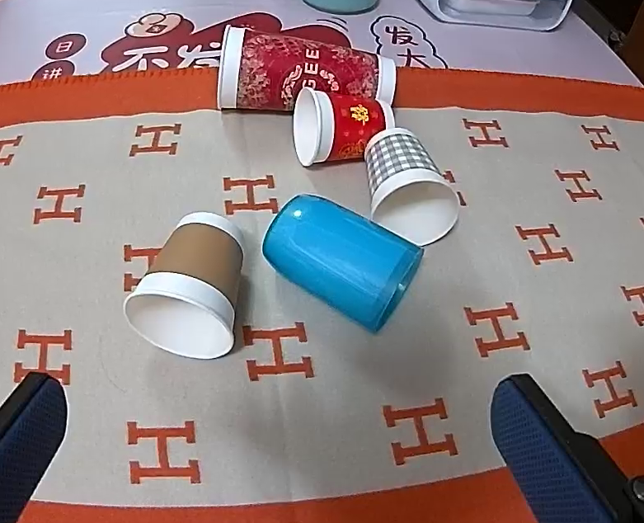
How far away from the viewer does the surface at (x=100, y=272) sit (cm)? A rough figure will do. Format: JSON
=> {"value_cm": 39}
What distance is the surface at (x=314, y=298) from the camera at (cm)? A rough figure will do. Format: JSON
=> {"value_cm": 40}
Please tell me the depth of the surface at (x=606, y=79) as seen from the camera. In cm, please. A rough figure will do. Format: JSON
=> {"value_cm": 67}
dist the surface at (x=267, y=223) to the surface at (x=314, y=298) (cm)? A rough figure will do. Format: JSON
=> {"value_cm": 8}
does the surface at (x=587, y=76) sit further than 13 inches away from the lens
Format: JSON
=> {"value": true}
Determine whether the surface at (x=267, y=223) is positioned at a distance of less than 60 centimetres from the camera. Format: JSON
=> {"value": true}
